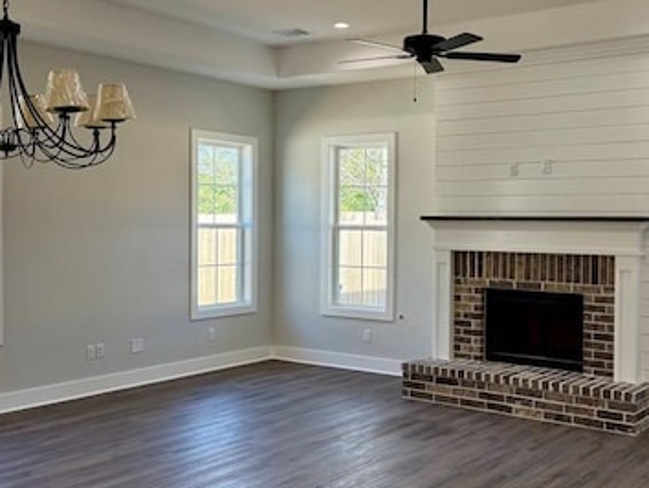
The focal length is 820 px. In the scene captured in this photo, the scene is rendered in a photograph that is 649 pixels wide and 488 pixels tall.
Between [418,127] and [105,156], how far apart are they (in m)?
2.85

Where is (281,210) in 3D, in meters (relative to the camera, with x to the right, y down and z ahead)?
(-0.45, -0.36, 8.83)

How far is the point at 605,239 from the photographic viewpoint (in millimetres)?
6214

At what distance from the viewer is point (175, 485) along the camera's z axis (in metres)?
4.71

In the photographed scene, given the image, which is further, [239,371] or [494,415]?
[239,371]

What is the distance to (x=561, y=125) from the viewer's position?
6.52m

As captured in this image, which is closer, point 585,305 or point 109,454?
point 109,454

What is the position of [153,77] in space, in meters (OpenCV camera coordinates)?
(-1.54, -1.50, 7.54)

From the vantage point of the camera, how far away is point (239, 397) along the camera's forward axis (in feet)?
22.9

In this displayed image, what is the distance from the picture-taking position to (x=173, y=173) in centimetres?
779

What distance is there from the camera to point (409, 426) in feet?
19.6

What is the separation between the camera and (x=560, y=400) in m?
6.02

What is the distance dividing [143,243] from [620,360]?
425cm

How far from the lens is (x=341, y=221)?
8.44 meters

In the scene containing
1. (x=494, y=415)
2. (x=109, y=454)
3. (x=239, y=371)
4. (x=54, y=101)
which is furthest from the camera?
(x=239, y=371)

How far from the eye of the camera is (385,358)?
801 cm

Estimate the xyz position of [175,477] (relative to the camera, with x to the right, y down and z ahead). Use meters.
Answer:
(-0.86, 1.35, 4.84)

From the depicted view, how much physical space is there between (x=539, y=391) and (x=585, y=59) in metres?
2.62

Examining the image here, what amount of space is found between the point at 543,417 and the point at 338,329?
9.09 feet

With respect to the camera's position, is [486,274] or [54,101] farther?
[486,274]

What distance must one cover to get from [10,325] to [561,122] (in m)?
4.65

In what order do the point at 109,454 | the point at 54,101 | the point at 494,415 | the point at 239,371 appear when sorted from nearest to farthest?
the point at 54,101 → the point at 109,454 → the point at 494,415 → the point at 239,371

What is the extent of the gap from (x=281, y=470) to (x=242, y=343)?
12.2 ft
